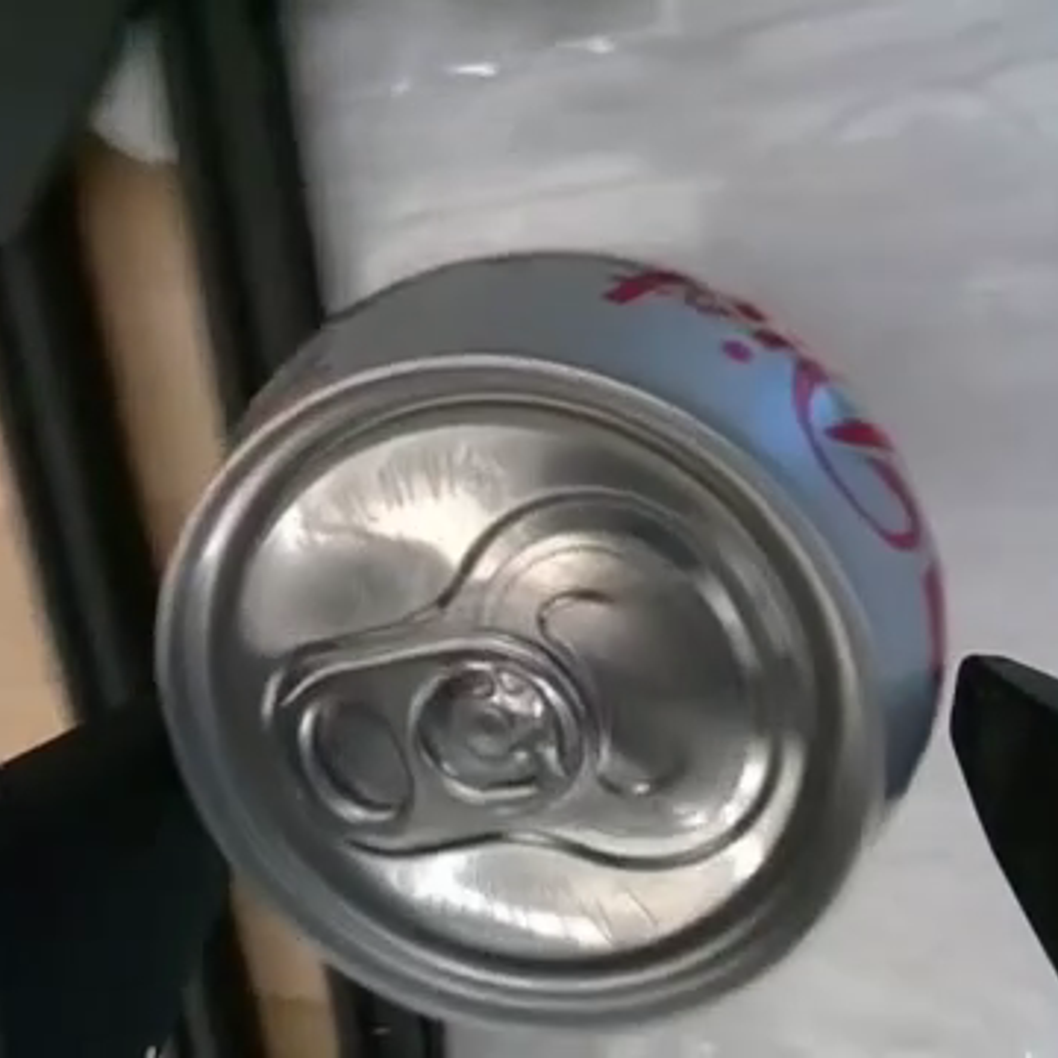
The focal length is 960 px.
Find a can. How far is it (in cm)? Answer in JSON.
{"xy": [553, 601], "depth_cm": 7.9}
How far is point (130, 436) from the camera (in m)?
0.210
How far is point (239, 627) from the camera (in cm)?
8.5
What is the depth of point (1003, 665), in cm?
10.1
